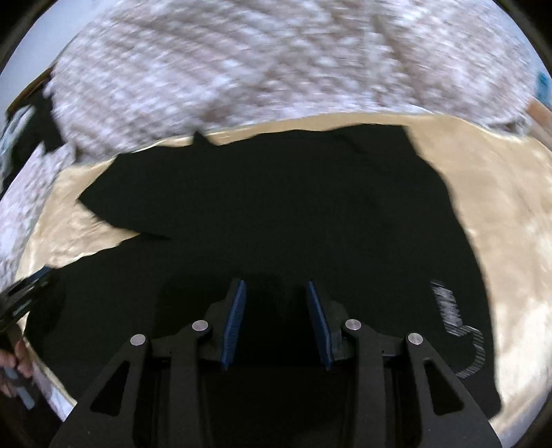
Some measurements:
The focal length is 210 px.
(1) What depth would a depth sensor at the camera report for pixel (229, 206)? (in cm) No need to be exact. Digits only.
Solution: 19
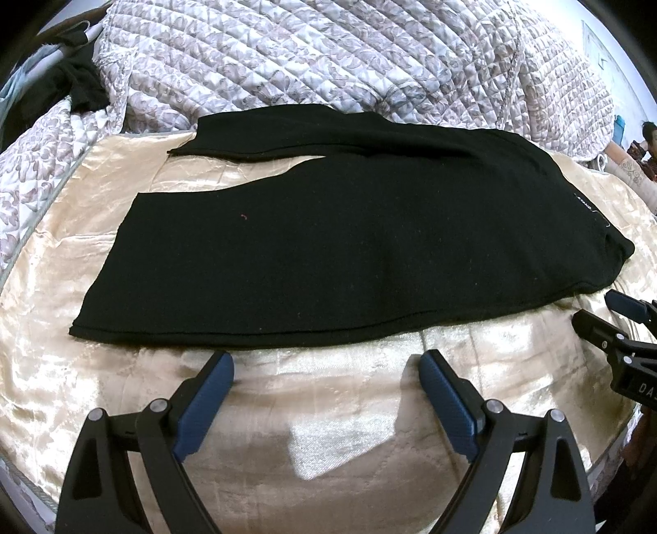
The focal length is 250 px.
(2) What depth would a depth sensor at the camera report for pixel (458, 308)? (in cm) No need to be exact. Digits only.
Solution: 11
